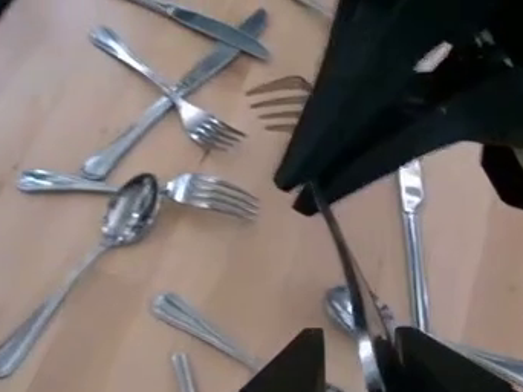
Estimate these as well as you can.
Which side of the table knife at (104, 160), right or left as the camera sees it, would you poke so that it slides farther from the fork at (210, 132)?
right
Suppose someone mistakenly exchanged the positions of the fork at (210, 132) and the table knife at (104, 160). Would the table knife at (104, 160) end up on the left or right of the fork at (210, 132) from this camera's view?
right
